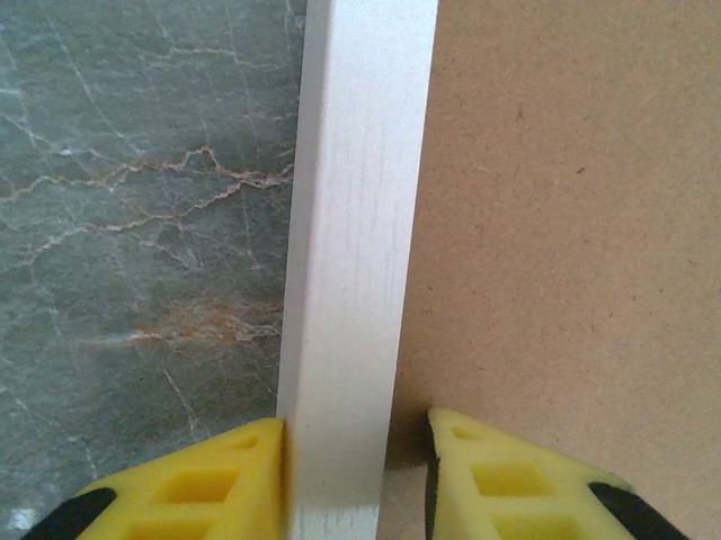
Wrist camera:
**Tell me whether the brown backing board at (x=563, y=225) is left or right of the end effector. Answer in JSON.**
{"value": "right"}

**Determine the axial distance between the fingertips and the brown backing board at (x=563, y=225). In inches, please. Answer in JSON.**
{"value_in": 1.5}

